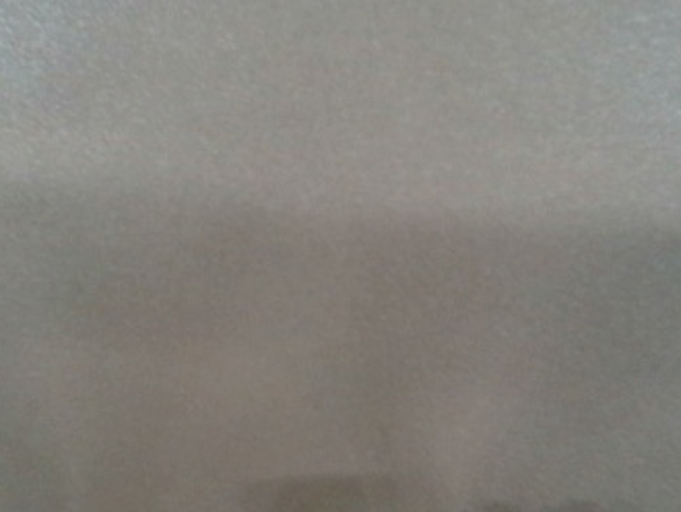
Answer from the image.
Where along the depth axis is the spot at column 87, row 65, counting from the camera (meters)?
0.140 meters
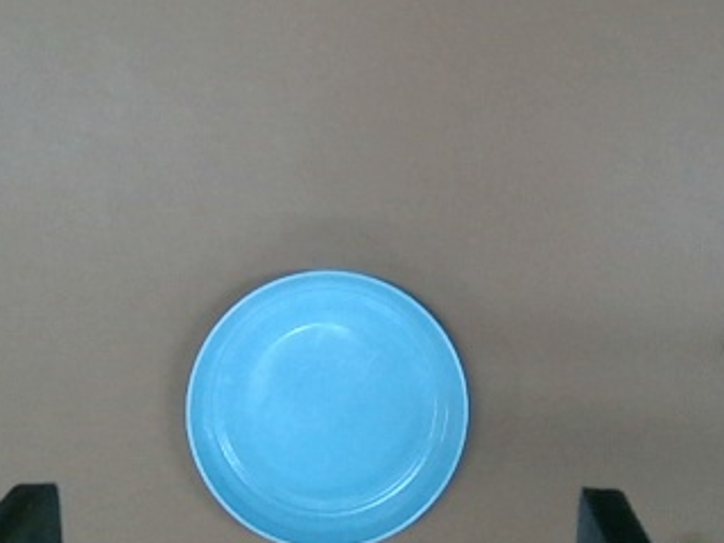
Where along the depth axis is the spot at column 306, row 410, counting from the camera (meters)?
0.651 meters
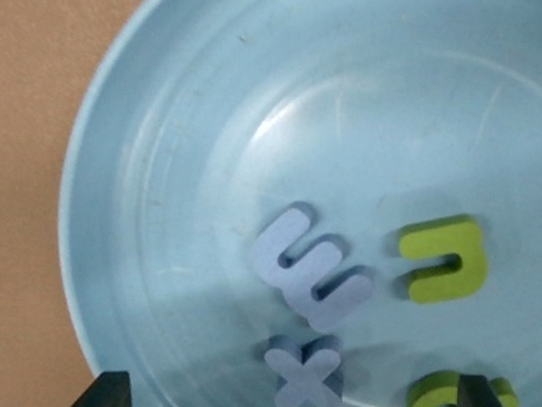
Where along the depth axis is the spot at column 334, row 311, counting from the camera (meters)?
0.173 meters
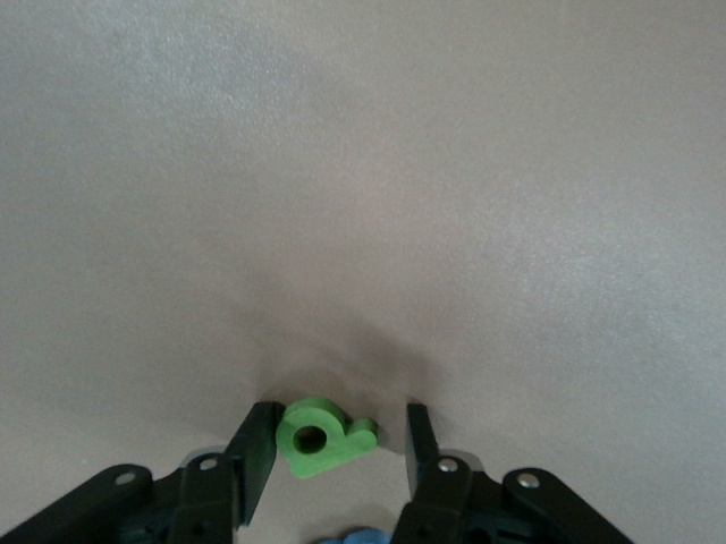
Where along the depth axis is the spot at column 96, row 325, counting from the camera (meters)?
0.151 meters
